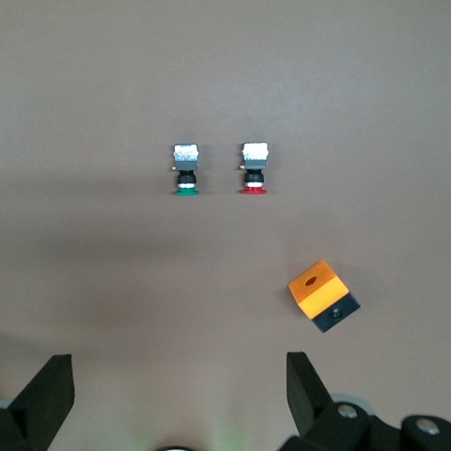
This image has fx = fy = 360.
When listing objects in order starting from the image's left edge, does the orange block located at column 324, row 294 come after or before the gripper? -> after
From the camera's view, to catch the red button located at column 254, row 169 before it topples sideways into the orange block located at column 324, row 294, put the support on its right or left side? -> right
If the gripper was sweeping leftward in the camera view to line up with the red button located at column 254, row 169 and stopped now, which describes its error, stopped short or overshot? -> overshot
